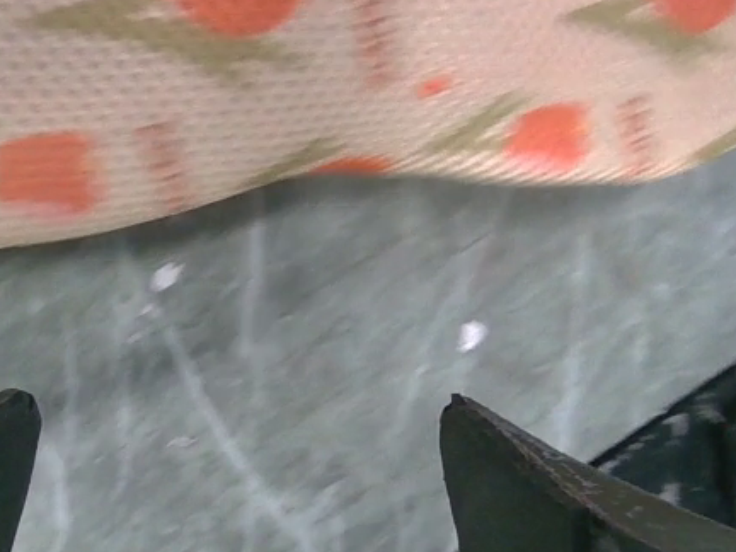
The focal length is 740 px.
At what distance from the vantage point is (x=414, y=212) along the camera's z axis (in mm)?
231

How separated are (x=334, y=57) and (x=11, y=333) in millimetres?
102

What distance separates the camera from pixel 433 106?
165 mm

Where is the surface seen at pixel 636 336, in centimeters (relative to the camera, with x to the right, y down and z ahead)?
(10.0, 2.3, 29.3)

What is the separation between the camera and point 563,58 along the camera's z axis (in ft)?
0.583

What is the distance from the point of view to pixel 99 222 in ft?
0.451

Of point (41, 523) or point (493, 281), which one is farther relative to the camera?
point (493, 281)

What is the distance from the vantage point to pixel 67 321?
0.178 m

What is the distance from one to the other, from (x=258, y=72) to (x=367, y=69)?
23mm

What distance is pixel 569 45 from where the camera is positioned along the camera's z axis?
178 millimetres

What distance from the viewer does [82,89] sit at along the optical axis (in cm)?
12.6

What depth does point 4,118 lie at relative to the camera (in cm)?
12.1

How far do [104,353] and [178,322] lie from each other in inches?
0.84

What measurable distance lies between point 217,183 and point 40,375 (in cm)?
7.4

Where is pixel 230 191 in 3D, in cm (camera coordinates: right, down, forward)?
(-2.9, -1.8, 15.2)

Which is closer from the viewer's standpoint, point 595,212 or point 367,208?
point 367,208

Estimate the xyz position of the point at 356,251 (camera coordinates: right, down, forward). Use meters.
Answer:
(-0.004, -0.007, 0.222)

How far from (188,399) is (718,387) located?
0.229 meters

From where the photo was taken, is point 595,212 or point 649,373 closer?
point 595,212

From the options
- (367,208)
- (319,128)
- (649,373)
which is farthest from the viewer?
(649,373)

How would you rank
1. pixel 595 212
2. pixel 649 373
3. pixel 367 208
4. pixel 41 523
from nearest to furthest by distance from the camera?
1. pixel 41 523
2. pixel 367 208
3. pixel 595 212
4. pixel 649 373

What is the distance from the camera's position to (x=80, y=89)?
0.125 metres

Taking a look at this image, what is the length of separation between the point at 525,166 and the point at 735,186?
168 mm
